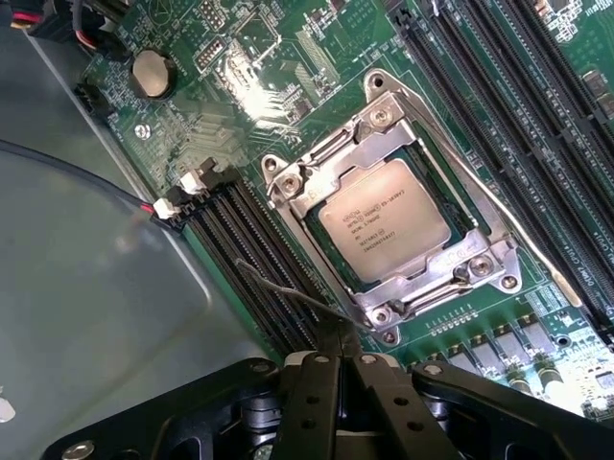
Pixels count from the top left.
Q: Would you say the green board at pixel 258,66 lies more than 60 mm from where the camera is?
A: yep
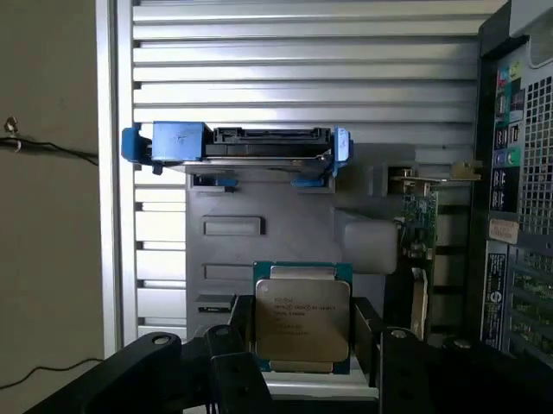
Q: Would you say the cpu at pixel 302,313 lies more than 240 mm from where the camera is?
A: nope
